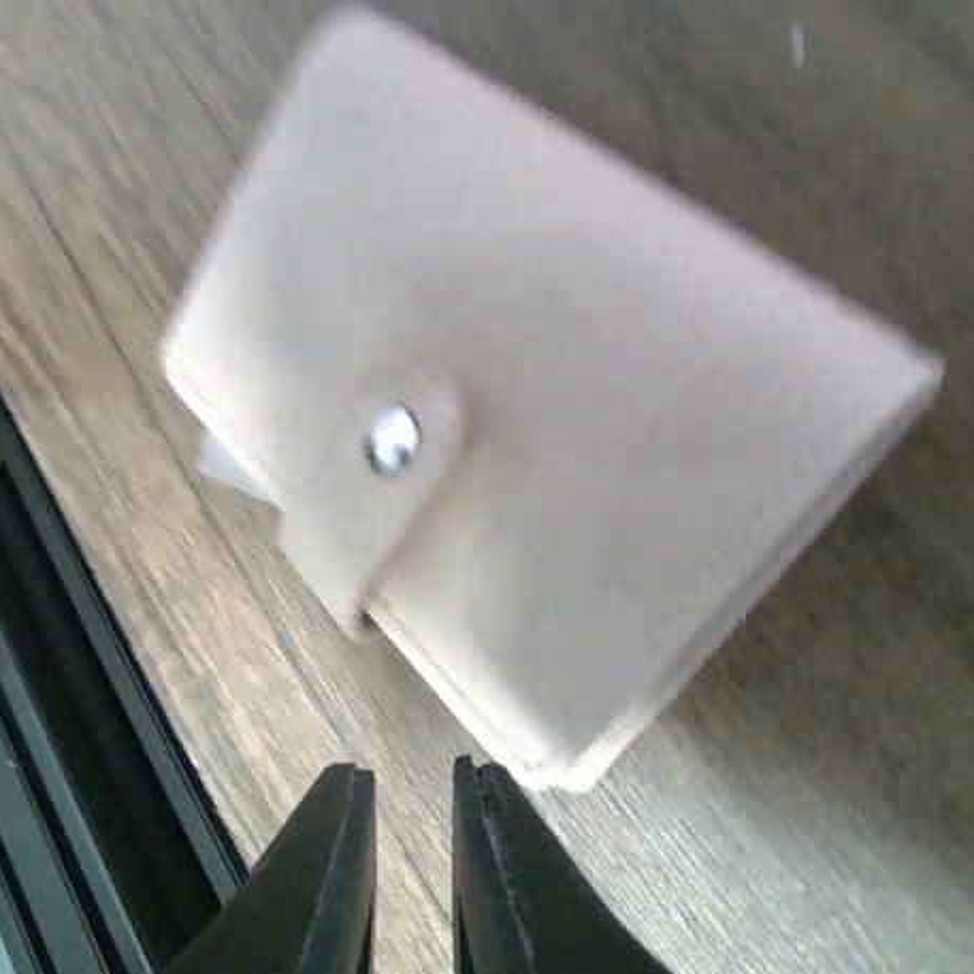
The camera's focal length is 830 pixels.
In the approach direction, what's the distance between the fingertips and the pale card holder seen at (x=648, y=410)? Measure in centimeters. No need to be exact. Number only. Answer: 3
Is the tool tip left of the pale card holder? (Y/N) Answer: Y.
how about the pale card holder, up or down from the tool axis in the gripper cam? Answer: up
